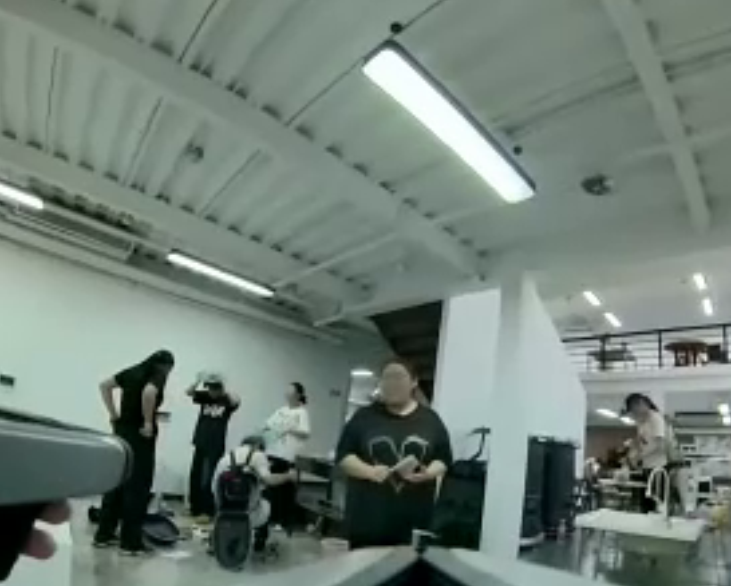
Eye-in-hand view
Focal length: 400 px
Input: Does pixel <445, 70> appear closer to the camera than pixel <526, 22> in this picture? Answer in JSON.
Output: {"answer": false}
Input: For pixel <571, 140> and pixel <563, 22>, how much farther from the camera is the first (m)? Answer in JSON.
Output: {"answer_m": 0.48}
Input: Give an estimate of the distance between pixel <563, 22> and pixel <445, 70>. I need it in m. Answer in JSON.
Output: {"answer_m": 0.53}
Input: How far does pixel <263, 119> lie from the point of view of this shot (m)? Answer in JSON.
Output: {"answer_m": 2.04}
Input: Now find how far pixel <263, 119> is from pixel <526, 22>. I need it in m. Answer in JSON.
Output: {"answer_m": 1.31}
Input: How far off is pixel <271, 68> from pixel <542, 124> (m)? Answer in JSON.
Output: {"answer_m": 1.28}
